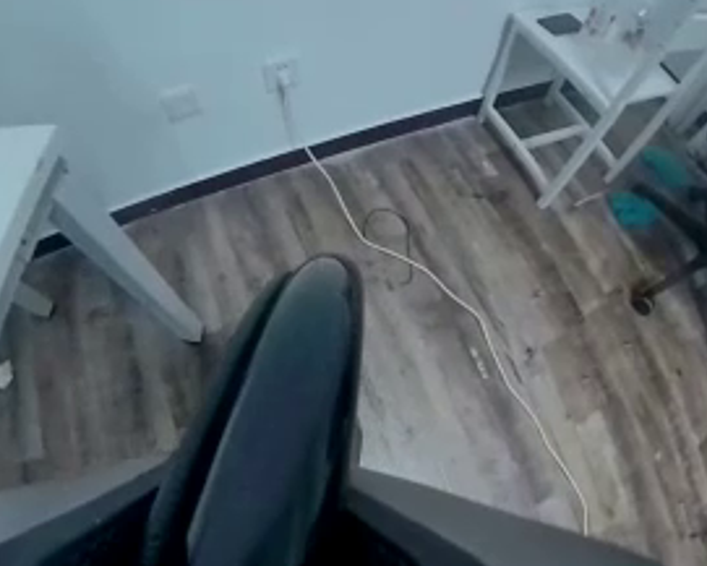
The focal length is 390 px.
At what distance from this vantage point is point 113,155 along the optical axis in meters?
0.857

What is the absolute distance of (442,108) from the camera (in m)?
1.286

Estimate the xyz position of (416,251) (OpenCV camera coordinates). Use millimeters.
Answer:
(183, -90, 1172)

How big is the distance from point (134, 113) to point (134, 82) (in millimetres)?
89

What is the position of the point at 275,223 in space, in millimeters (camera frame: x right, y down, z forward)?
(-231, -180, 1157)

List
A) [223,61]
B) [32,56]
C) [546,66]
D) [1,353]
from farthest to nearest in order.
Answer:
[546,66], [1,353], [223,61], [32,56]

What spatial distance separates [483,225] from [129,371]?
1128 millimetres

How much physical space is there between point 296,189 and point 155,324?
1.967 feet

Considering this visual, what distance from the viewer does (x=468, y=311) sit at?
1.121 metres

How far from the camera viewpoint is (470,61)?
3.755 ft

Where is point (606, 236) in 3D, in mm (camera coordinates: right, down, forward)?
(854, -146, 1279)

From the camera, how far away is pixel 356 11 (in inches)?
32.51

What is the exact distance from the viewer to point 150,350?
97.2cm

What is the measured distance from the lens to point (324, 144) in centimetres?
120.1

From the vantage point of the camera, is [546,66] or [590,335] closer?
[590,335]

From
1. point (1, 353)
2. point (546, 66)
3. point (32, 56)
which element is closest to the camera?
point (32, 56)

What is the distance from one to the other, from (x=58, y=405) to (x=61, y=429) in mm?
68

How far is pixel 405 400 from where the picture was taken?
101.4 cm

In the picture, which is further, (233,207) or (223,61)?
(233,207)

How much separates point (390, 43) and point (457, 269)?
649 mm

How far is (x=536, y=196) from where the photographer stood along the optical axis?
130.0 centimetres

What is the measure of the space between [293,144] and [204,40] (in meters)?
0.459

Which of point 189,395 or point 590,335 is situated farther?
point 590,335
